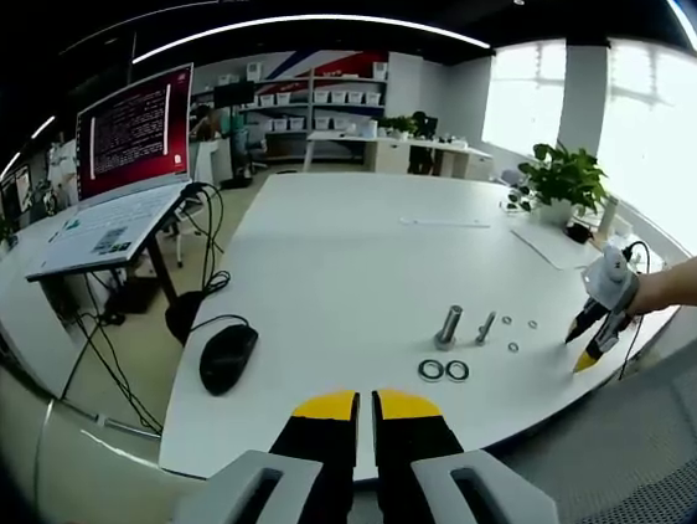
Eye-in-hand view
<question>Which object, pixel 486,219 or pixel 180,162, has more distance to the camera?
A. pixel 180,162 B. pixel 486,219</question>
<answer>B.</answer>
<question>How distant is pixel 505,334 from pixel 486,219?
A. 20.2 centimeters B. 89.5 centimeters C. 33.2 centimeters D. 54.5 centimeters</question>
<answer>D.</answer>
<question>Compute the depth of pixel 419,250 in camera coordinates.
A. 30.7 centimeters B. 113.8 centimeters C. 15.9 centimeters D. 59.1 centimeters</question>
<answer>D.</answer>
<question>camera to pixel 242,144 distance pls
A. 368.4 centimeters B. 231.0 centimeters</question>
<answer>A.</answer>
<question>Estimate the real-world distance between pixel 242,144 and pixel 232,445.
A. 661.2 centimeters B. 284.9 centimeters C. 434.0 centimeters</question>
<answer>C.</answer>
